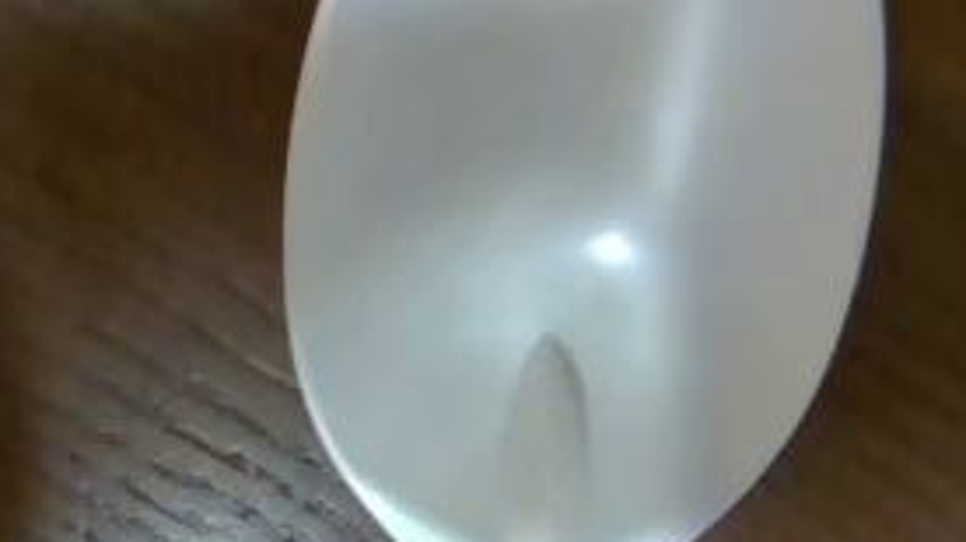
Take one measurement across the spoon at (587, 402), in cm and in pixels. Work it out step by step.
True size ~ 3.7 cm
Edges: (309, 402), (806, 402)
Apparent size = 806 - 309 = 497 px
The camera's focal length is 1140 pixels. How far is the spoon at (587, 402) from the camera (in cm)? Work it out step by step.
Distance = focal length * true size / apparent size = 1140 * 3.7 / 497 = 8.5 cm
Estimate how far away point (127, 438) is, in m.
0.09
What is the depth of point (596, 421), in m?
0.09
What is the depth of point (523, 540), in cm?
8.8
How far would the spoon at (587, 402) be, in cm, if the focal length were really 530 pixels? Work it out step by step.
Distance = focal length * true size / apparent size = 530 * 3.7 / 497 = 3.9 cm
